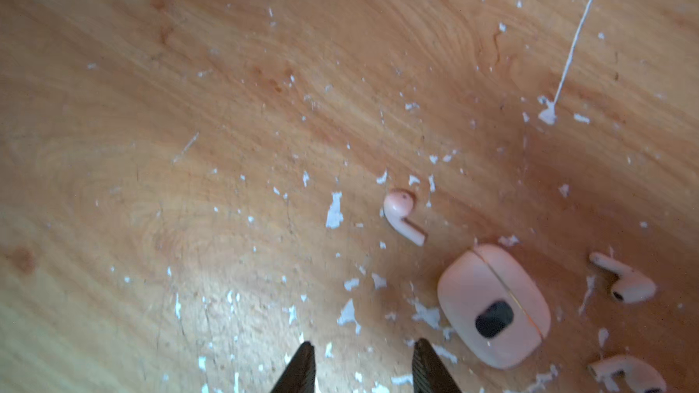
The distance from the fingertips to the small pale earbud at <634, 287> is 15.3 centimetres.
